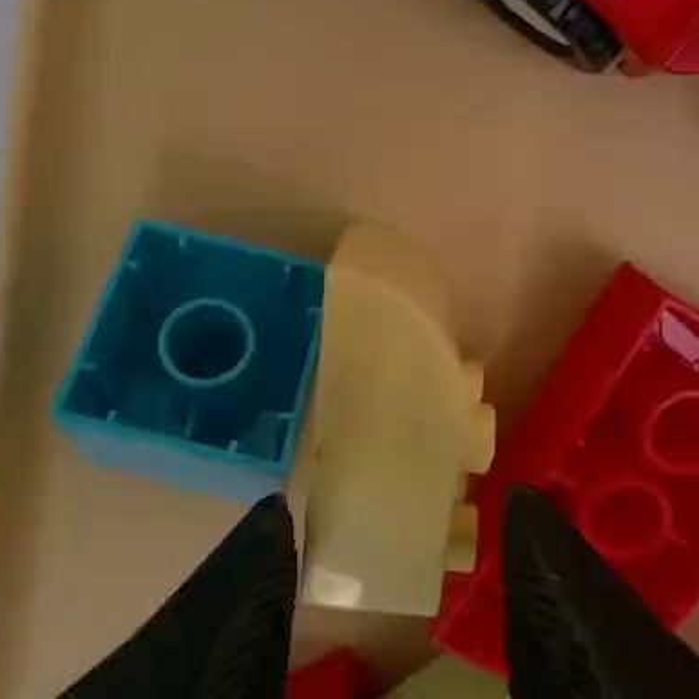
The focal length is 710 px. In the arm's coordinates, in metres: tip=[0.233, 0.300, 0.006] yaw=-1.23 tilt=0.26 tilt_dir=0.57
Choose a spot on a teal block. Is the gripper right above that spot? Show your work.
Teal block: pixel (205, 344)
Going straight down, the gripper lands at: (401, 527)
Offset right in the image ≈ -0.031 m
Offset up in the image ≈ 0.021 m
Image right, in the arm's axes = (cos(yaw), sin(yaw)) = (cos(-1.23), sin(-1.23)) = (0.334, -0.942)
Image up, in the arm's axes = (-sin(yaw), cos(yaw)) = (0.942, 0.334)
Move = offset right * image right + offset up * image up = -0.031 * (0.334, -0.942) + 0.021 * (0.942, 0.334) = (0.009, 0.036) m
New position = tip + move = (0.233, 0.300) + (0.009, 0.036) = (0.242, 0.336) m
Distance to move = sqrt(0.009^2 + 0.036^2) = 0.037 m
Lined up (within 0.02 m)? 0.037 >= 0.02, so no
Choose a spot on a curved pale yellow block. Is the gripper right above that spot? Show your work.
Curved pale yellow block: pixel (386, 419)
Going straight down, the gripper lands at: (401, 527)
Offset right in the image ≈ -0.002 m
Offset up in the image ≈ 0.016 m
Image right, in the arm's axes = (cos(yaw), sin(yaw)) = (cos(-1.23), sin(-1.23)) = (0.334, -0.942)
Image up, in the arm's axes = (-sin(yaw), cos(yaw)) = (0.942, 0.334)
Move = offset right * image right + offset up * image up = -0.002 * (0.334, -0.942) + 0.016 * (0.942, 0.334) = (0.014, 0.007) m
New position = tip + move = (0.233, 0.300) + (0.014, 0.007) = (0.247, 0.307) m
Distance to move = sqrt(0.014^2 + 0.007^2) = 0.016 m
Lined up (within 0.02 m)? 0.016 < 0.02, so yes
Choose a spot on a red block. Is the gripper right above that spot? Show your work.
Red block: pixel (672, 446)
Going straight down, the gripper lands at: (401, 527)
Offset right in the image ≈ 0.039 m
Offset up in the image ≈ 0.006 m
Image right, in the arm's axes = (cos(yaw), sin(yaw)) = (cos(-1.23), sin(-1.23)) = (0.334, -0.942)
Image up, in the arm's axes = (-sin(yaw), cos(yaw)) = (0.942, 0.334)
Move = offset right * image right + offset up * image up = 0.039 * (0.334, -0.942) + 0.006 * (0.942, 0.334) = (0.019, -0.035) m
New position = tip + move = (0.233, 0.300) + (0.019, -0.035) = (0.252, 0.265) m
Distance to move = sqrt(0.019^2 + (-0.035)^2) = 0.040 m
Lined up (within 0.02 m)? 0.040 >= 0.02, so no
